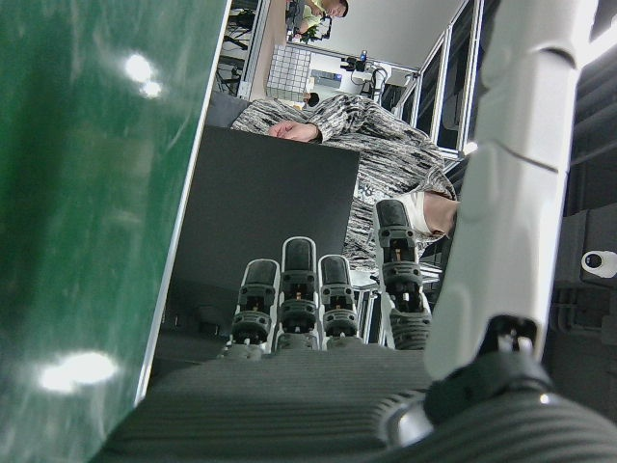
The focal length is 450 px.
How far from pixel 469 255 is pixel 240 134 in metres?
0.52

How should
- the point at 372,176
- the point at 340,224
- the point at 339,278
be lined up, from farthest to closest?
the point at 372,176 → the point at 340,224 → the point at 339,278

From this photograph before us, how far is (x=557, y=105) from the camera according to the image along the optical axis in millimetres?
83

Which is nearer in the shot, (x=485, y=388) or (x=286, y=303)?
(x=485, y=388)

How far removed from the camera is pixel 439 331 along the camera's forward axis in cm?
8.7

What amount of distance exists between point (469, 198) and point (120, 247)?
0.432ft

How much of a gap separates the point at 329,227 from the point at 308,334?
370 mm

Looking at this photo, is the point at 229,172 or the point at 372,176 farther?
the point at 372,176

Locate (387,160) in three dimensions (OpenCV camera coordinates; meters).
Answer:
(0.230, -0.221, 1.335)

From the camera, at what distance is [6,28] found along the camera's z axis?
86mm

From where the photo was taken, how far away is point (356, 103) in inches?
53.42

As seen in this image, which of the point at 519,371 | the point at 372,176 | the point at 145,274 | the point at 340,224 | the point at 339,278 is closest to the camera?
the point at 519,371

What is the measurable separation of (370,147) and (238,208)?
33.46 inches

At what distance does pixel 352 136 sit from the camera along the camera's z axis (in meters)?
1.39

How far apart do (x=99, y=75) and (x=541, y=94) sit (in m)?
0.11

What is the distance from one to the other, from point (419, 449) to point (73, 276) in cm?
11.0

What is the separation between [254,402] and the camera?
94 millimetres

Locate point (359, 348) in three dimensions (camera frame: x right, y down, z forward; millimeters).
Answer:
(13, 30, 118)

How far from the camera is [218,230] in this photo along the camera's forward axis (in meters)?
0.59

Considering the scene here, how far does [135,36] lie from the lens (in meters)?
0.14

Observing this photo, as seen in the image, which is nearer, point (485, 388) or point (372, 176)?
point (485, 388)

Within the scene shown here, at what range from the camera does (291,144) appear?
1.843 ft

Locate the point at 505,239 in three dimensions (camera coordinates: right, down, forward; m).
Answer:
(0.035, 0.001, 0.080)
